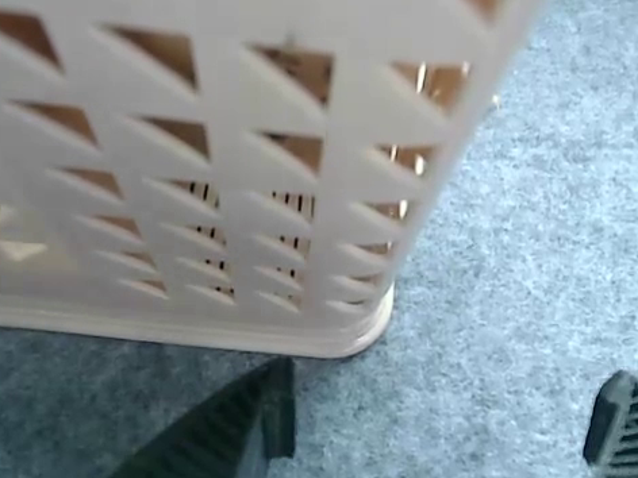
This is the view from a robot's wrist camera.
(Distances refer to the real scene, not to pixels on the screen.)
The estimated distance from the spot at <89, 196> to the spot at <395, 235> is 5.5 centimeters.
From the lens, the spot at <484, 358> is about 17.7 centimeters away.
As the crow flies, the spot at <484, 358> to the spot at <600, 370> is 3.5 centimeters.
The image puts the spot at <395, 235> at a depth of 11.3 centimeters.
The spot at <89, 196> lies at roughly 11.0 centimeters from the camera.
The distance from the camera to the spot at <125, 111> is 8.7 centimeters.
